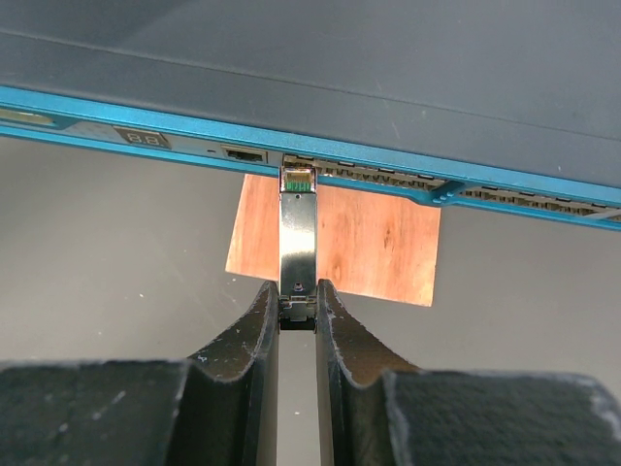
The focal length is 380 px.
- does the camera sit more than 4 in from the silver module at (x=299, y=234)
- Yes.
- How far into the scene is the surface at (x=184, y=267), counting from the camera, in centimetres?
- Approximately 39.0 cm.
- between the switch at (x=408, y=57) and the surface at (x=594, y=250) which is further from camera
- The surface at (x=594, y=250).
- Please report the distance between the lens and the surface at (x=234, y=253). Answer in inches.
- Approximately 15.5 in.
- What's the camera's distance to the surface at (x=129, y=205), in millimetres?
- Approximately 393 mm.
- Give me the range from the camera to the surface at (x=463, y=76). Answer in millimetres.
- Approximately 119 mm.
